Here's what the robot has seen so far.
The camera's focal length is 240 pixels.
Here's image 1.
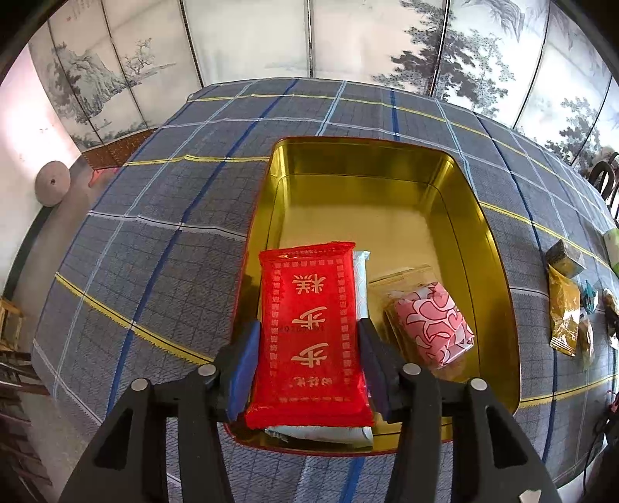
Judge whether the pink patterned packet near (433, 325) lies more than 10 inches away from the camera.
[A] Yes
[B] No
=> B
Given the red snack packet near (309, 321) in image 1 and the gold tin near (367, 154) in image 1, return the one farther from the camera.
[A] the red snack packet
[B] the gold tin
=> B
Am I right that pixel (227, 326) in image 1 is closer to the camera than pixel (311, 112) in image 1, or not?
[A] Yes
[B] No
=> A
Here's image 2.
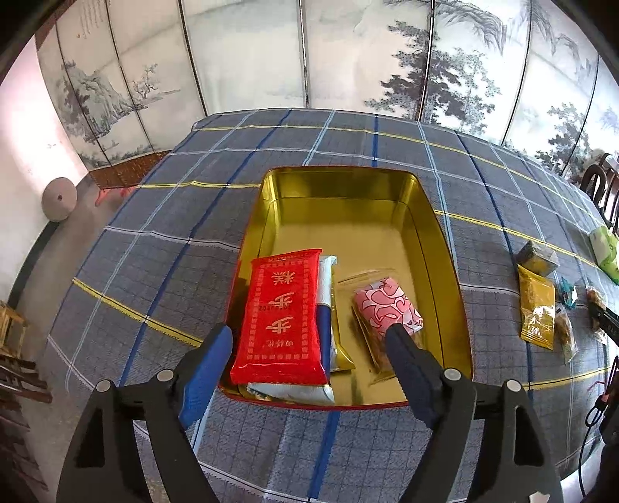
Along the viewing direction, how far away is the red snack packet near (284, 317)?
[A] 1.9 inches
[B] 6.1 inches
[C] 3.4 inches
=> B
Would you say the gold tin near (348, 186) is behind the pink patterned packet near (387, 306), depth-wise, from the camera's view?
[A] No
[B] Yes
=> B
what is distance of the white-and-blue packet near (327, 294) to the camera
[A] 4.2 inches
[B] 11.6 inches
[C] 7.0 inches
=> C
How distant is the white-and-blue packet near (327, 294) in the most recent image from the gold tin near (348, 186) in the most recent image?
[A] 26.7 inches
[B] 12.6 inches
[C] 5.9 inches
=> C
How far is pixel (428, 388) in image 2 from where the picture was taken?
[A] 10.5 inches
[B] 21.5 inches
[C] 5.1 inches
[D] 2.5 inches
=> D
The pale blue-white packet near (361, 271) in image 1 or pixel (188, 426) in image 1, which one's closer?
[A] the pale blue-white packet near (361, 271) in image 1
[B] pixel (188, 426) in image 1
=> B
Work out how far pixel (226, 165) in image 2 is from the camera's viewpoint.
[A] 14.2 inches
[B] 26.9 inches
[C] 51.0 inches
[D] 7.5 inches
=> A
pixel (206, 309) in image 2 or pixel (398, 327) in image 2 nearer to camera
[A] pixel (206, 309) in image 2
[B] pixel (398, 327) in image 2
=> B
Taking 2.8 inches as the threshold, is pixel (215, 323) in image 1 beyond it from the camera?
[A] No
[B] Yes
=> B
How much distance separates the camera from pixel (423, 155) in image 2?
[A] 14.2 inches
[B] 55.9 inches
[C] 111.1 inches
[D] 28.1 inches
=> A
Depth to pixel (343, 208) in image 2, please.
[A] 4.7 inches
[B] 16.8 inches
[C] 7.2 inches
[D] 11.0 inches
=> D
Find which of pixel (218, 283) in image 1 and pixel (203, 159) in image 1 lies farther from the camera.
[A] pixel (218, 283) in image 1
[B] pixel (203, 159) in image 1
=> B
